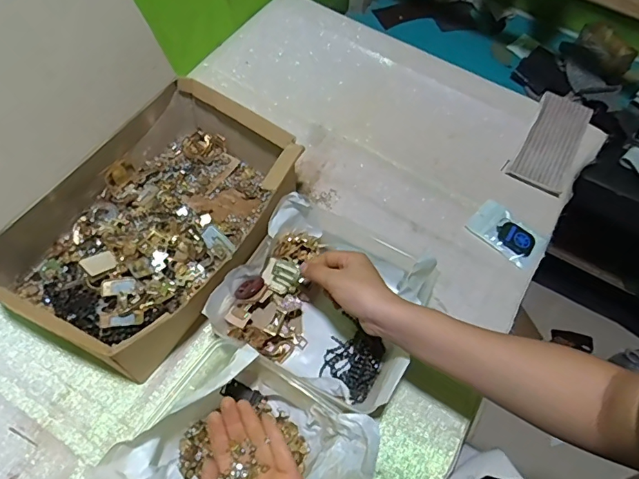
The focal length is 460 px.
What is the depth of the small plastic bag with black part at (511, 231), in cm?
64.6
